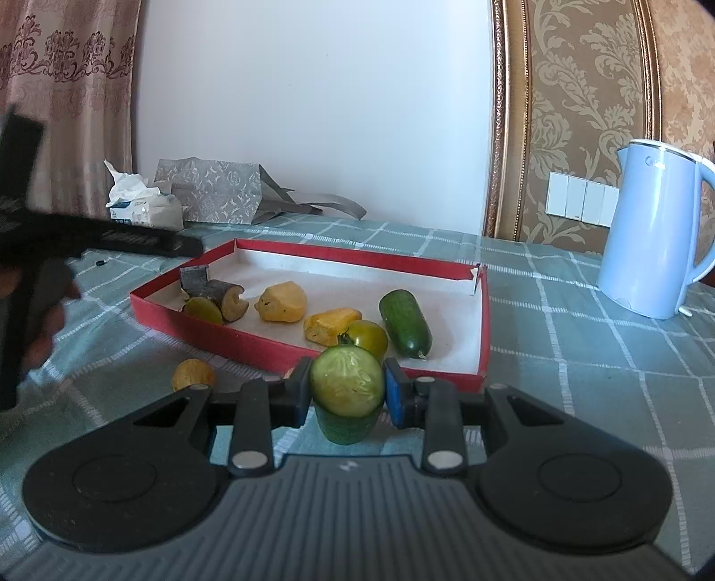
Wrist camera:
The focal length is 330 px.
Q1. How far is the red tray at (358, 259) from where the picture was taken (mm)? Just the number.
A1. 385

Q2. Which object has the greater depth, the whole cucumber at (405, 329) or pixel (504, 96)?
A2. pixel (504, 96)

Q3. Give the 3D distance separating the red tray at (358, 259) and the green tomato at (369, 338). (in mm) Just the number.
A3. 165

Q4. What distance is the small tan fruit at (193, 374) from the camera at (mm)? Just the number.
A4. 198

